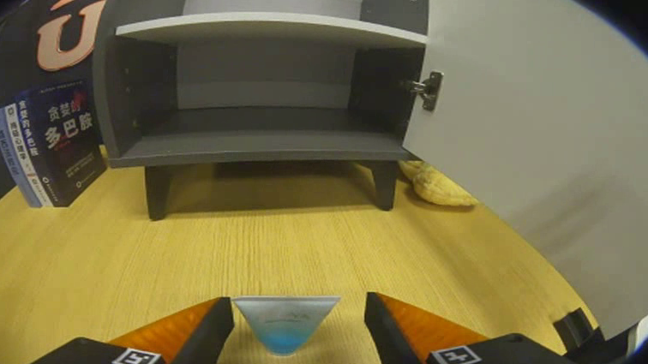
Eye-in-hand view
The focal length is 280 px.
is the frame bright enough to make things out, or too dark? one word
Bright
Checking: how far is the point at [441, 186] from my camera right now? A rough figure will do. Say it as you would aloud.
Forty-eight centimetres.
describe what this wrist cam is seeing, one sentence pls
A gripper with orange-lined fingers is over a light wood tabletop with a bluish tapered object between its fingers, facing a small grey cabinet with its door open and books off to the left.
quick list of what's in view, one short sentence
Gripper fingers, a bluish tapered object, an open grey cabinet, some books, a yellowish lumpy item and a wood tabletop.
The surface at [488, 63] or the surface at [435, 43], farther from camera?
The surface at [435, 43].
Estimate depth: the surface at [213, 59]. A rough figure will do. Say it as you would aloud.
Fifty-four centimetres.
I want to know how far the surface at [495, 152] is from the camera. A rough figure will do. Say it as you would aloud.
Twenty-six centimetres.
